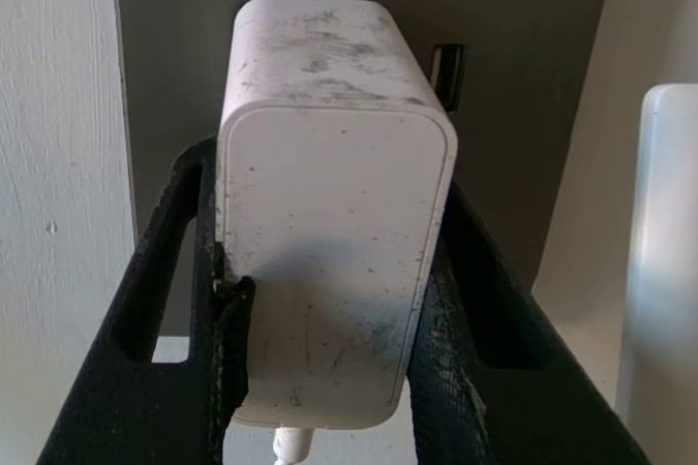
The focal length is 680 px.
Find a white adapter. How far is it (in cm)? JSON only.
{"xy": [336, 132], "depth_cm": 8.6}
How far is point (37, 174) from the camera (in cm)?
14.7
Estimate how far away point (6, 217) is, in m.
0.152
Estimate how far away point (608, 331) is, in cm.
17.3
